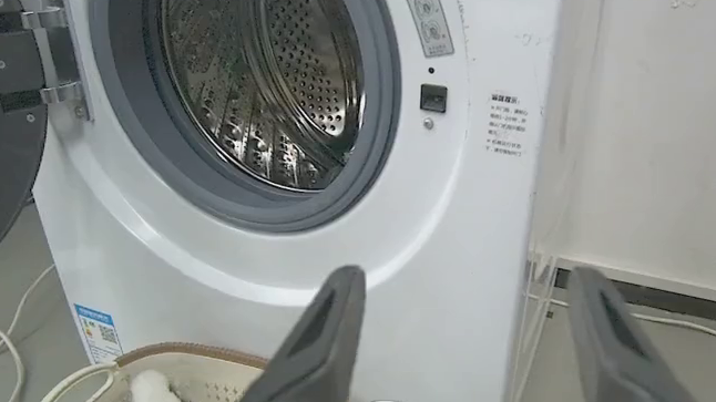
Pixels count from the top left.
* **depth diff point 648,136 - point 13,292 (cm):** -24.8
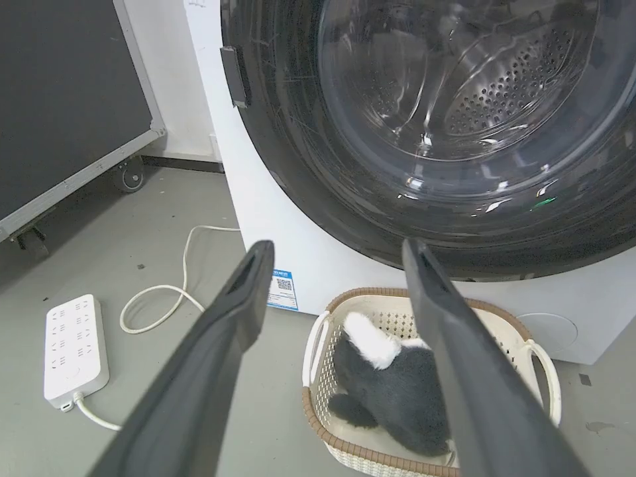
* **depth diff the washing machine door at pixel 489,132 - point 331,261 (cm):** -16.2
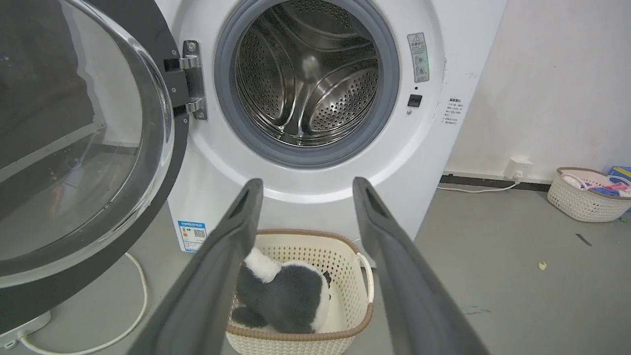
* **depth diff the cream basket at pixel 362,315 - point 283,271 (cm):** -7.3
